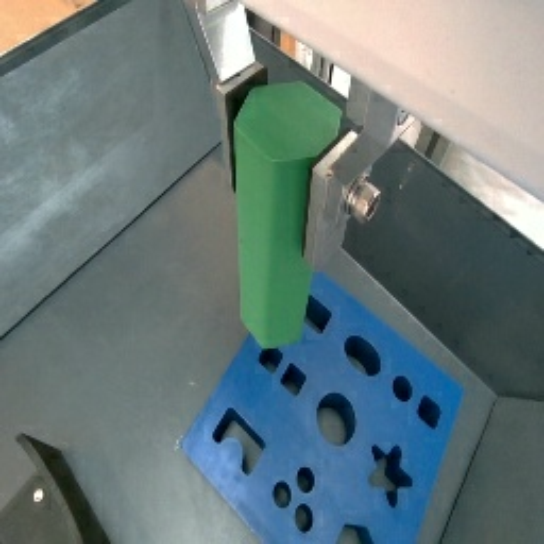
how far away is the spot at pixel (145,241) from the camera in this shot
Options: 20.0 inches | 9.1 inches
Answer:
20.0 inches
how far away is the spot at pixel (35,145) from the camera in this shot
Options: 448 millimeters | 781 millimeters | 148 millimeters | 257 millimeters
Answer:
448 millimeters
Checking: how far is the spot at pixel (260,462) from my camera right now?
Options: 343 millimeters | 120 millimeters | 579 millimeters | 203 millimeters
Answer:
343 millimeters
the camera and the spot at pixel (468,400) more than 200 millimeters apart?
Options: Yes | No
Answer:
Yes
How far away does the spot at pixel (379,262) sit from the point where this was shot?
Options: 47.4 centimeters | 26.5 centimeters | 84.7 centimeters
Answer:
47.4 centimeters
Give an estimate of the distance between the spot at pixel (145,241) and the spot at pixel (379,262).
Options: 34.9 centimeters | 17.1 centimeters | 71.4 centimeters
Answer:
34.9 centimeters
